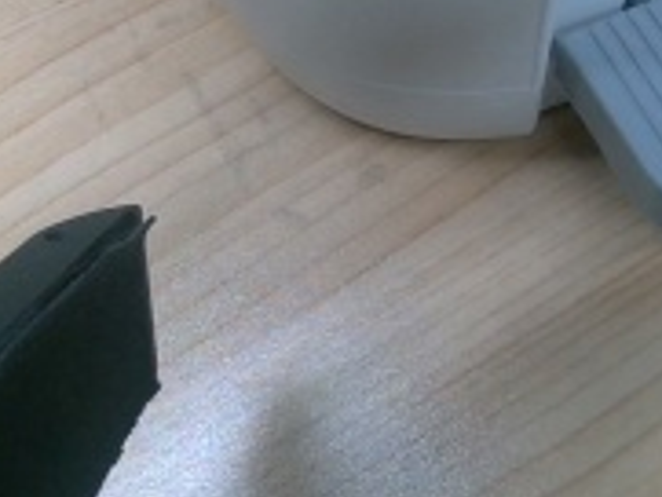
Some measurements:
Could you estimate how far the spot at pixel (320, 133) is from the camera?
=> 15.0 cm, roughly.
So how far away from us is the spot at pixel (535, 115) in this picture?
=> It's about 13.0 cm away.
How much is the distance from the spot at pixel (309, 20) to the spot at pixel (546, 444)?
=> About 7.5 cm apart.
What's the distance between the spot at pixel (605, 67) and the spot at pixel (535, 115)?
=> About 1.8 cm apart.
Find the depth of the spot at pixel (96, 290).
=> 8.3 cm or so.
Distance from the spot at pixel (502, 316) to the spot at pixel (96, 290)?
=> Roughly 7.1 cm.
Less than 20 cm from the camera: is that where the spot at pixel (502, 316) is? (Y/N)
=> Y.
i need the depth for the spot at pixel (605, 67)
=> The camera is 11.4 cm from the spot at pixel (605, 67).
